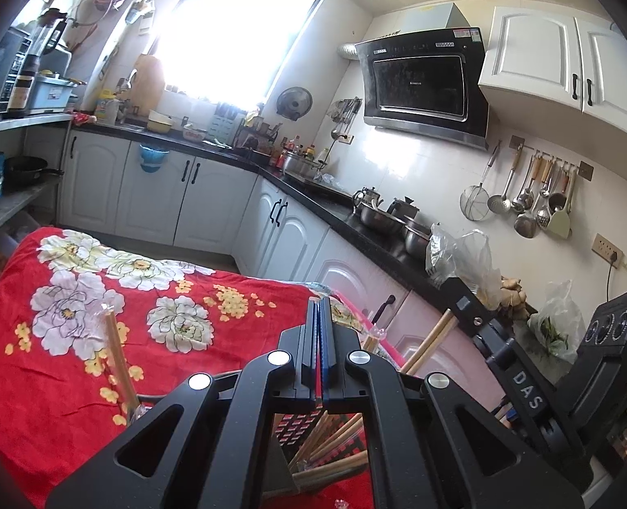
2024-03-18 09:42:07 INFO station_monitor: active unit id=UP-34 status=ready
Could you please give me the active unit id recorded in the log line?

UP-34

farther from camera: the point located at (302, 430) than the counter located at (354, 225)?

No

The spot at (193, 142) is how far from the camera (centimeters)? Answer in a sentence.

The scene depth at the spot at (193, 142) is 138.2 centimeters.

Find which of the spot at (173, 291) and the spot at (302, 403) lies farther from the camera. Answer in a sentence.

Measured from the camera, the farther of the spot at (173, 291) and the spot at (302, 403) is the spot at (173, 291).

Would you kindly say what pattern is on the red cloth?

A floral pattern.

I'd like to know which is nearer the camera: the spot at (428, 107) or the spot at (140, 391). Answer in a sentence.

Of the two, the spot at (428, 107) and the spot at (140, 391), the one nearest the camera is the spot at (140, 391).

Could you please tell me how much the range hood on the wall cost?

Sorry, the photo can't show its price.

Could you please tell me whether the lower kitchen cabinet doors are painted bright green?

No, they are white.

